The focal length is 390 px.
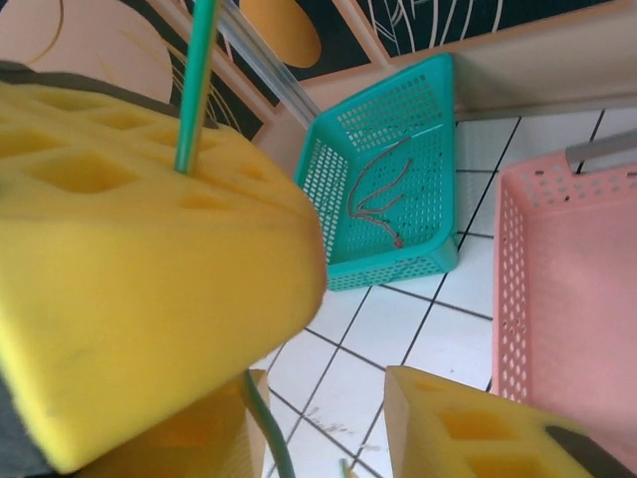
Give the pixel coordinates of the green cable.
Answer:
(267, 430)

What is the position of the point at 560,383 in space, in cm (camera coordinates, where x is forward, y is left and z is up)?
(35.0, -21.8, -12.7)

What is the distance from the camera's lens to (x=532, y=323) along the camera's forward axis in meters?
0.392

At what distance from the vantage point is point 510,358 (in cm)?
34.0

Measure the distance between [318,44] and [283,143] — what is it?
0.235 metres

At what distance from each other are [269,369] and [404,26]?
547 mm

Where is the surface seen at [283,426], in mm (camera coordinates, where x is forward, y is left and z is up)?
(515, 46, -242)

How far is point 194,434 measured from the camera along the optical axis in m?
0.069

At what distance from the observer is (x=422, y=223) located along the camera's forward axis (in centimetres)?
55.4

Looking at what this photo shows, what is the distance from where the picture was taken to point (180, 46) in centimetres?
71.4

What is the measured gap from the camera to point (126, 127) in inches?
2.70

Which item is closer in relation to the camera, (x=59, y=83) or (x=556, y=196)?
(x=59, y=83)

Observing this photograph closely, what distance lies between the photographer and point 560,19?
0.453m

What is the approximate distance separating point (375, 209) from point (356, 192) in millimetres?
68

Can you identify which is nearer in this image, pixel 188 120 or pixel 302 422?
pixel 188 120

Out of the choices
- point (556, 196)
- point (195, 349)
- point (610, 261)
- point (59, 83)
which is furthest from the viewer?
point (556, 196)

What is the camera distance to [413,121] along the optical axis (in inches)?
26.07

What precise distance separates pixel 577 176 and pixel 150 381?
459mm
